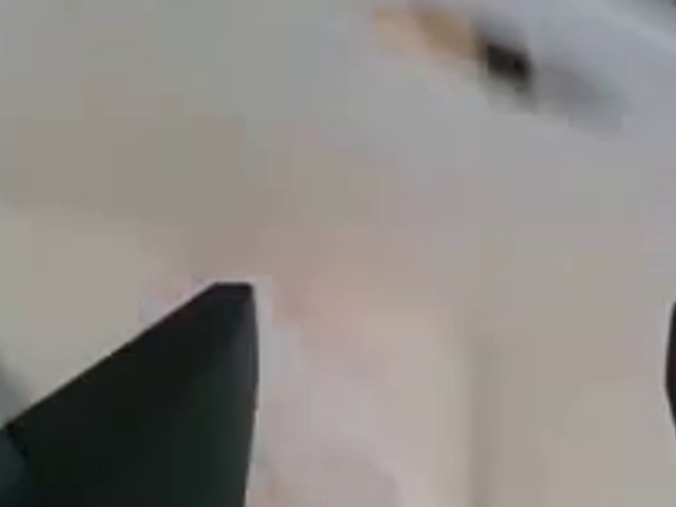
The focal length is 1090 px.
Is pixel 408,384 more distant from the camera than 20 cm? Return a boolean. true
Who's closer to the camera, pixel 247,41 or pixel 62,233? Pixel 247,41 is nearer.
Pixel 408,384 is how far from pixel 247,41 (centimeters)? My estimate is 21.1 cm.
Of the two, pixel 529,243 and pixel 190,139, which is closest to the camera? Pixel 190,139 is nearer the lens.
